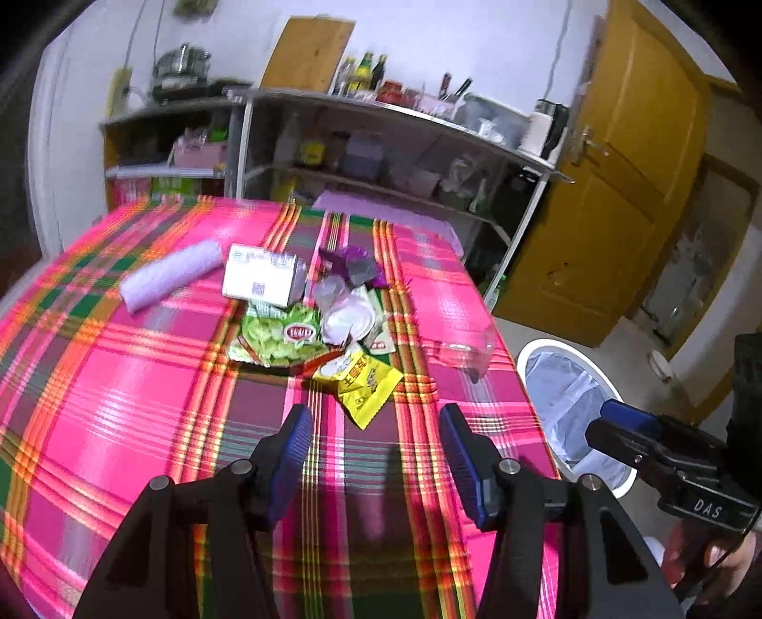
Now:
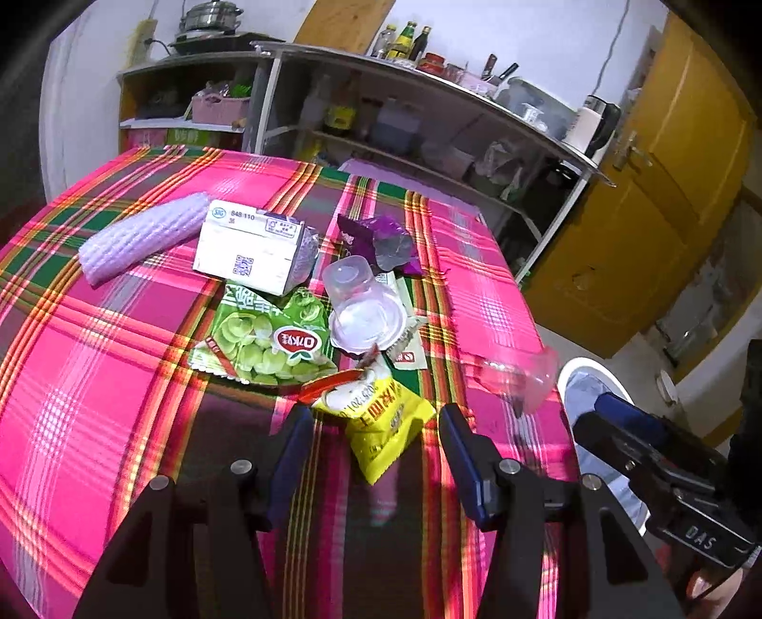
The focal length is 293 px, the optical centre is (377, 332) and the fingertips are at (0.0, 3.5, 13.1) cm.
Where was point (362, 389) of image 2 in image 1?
[343, 360]
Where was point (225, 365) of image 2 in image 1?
[252, 355]
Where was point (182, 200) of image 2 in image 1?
[198, 246]
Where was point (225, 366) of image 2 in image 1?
[252, 356]
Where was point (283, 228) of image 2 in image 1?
[283, 262]
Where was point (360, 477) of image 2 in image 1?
[352, 423]
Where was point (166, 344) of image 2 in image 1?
[203, 350]
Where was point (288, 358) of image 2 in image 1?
[295, 344]
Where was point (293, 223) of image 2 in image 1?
[289, 258]
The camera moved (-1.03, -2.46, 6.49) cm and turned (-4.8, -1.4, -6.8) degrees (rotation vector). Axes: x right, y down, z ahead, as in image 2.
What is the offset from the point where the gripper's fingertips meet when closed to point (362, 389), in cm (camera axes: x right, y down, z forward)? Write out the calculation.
In image 1: (343, 360)
Lens distortion: small
Corrected for the turn = (343, 360) rotated by (4.8, 1.4, 6.8) degrees = (349, 332)
Parallax in y = 332 - 389 = -57 px
Pixels from centre = 332 - 332 = 0 px
Depth = (focal length * move down - pixels from centre * move ahead) / parallax = (293 * (-2.46) - 0 * 6.49) / (-57) = (-720.78 - 0) / (-57) = -720.78 / (-57) = 12.6 cm
Right of the camera = (x - centre x) * depth / focal length = (362 - 377) * 12.6 / 293 = -0.6 cm
Down from the camera = (y - centre y) * depth / focal length = (389 - 332) * 12.6 / 293 = 2.5 cm
Offset = (right, down, depth) - fingertips = (-0.6, 2.5, 12.6) - (0.0, 3.5, 13.1) = (-0.6, -1.0, -0.5) cm
Would the fingertips close on that exact spot? maybe
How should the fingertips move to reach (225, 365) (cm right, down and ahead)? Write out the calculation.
In image 1: (252, 355)
Lens distortion: large, but it has little effect on this depth
Corrected for the turn = (252, 355) rotated by (4.8, 1.4, 6.8) degrees = (260, 316)
Parallax in y = 316 - 365 = -49 px
Pixels from centre = 316 - 332 = -16 px
Depth = (focal length * move down - pixels from centre * move ahead) / parallax = (293 * (-2.46) - (-16) * 6.49) / (-49) = (-720.78 - (-103.84)) / (-49) = -616.94 / (-49) = 12.6 cm
Right of the camera ≈ -7.3 cm
Down from the camera ≈ 1.6 cm
Offset = (right, down, depth) - fingertips = (-7.3, 1.6, 12.6) - (0.0, 3.5, 13.1) = (-7.3, -1.9, -0.5) cm
Would the fingertips close on that exact spot? no
